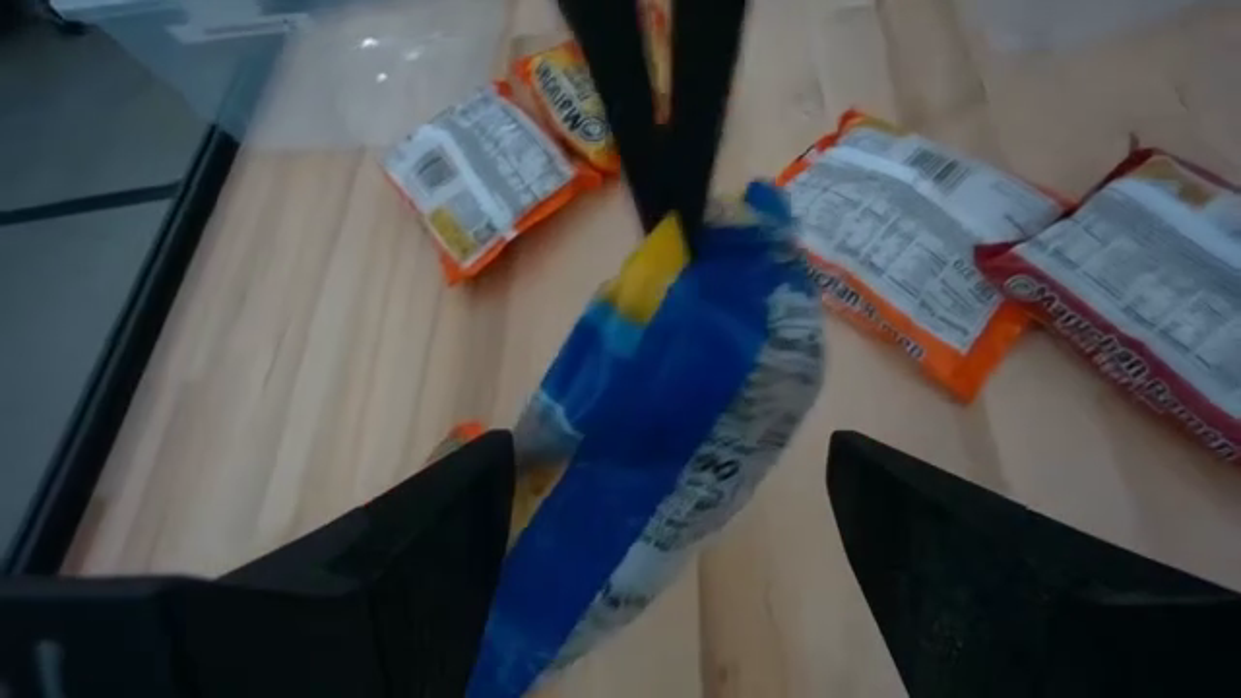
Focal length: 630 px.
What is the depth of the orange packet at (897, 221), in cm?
32.9
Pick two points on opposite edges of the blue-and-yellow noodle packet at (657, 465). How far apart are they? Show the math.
Real size ≈ 4.3 cm
Endpoints: (541, 384), (730, 516)
Size in the image = √((730 - 541)² + (516 - 384)²) = 231 px
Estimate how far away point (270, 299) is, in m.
0.44
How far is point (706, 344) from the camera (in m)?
0.10
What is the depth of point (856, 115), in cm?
36.3
